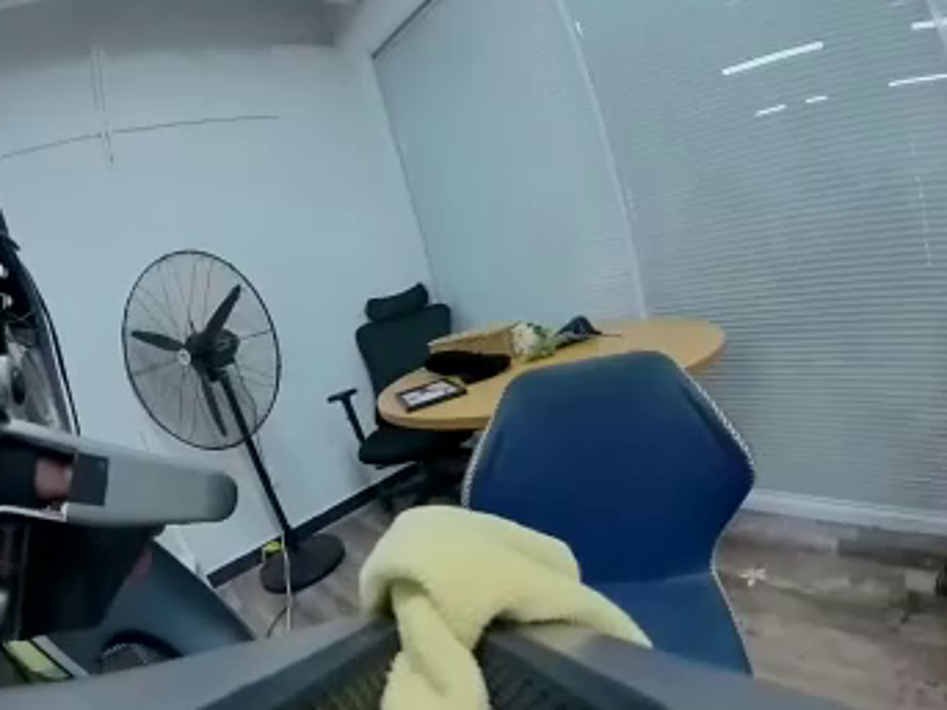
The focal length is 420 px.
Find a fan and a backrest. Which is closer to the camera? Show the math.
Fan: pixel (202, 343), depth ≈ 140.5 cm
Backrest: pixel (398, 330), depth ≈ 210.1 cm
Depths: 140.5 < 210.1
Closer: fan
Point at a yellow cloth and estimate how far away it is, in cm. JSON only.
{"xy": [454, 570], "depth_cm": 9.6}
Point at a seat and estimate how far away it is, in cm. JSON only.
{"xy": [614, 457], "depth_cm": 63.1}
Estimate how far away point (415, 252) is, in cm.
223.4
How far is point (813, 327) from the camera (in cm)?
98.1
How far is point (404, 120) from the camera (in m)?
1.882
